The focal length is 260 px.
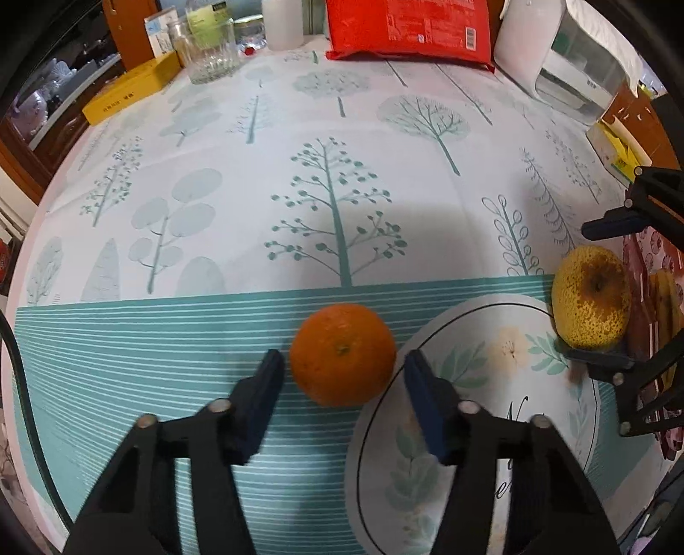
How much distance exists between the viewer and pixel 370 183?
170mm

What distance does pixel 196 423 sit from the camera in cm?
6.4

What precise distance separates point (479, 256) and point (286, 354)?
0.132 metres

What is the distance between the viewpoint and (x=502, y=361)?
0.131m

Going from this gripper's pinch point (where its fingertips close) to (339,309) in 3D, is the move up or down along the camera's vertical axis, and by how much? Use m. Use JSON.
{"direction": "up", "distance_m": 0.026}

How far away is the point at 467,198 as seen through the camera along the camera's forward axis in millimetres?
170

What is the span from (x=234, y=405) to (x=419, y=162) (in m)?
0.198

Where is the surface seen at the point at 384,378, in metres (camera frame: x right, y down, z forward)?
(0.019, 0.038, 0.105)

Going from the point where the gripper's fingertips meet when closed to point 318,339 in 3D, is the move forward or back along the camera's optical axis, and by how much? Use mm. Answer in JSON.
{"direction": "back", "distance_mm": 30}

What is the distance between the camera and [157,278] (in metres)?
0.143

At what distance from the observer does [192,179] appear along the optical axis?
17.1 cm

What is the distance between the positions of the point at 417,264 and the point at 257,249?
0.311 feet

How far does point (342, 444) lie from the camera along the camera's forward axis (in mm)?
115

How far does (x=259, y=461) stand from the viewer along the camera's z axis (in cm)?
11.0

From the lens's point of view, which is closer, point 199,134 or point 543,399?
point 543,399

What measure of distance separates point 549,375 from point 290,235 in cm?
19.4

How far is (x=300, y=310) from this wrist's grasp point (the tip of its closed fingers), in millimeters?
33

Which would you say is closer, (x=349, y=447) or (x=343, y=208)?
(x=349, y=447)

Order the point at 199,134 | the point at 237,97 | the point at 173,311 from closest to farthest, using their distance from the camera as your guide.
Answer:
the point at 173,311, the point at 199,134, the point at 237,97

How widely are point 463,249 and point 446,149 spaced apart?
101mm

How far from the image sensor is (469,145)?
19.4 centimetres

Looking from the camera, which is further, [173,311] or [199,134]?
[199,134]

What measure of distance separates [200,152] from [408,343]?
8.73 inches

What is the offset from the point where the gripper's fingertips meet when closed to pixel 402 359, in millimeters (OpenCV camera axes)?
(33, 2, 1)

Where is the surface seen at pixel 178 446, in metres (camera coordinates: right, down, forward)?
(-0.051, 0.050, 0.060)

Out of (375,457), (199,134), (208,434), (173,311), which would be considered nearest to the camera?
(208,434)

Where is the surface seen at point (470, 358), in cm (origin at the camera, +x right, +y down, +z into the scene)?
(7.3, 3.9, 13.2)
